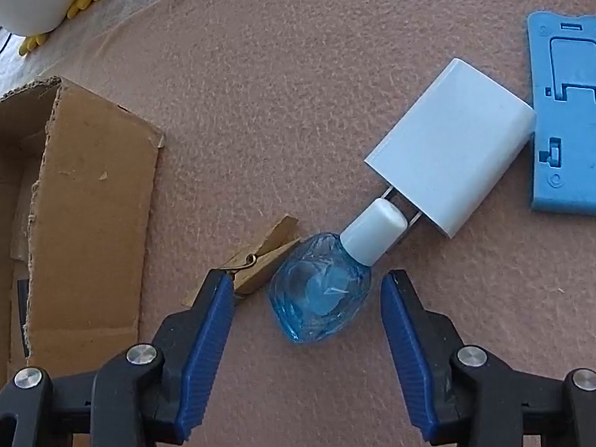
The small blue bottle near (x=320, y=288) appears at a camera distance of 0.12 m.
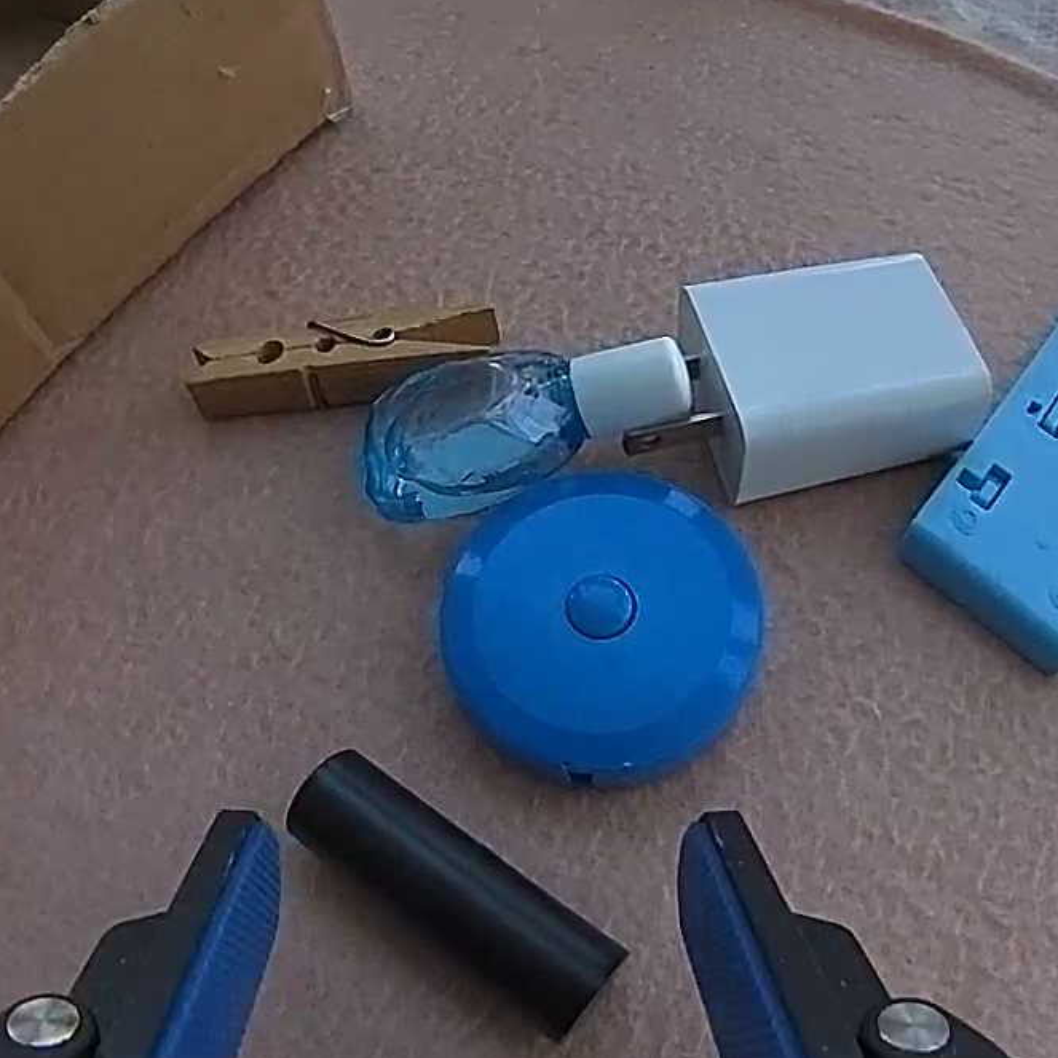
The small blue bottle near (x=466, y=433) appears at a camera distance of 0.15 m.
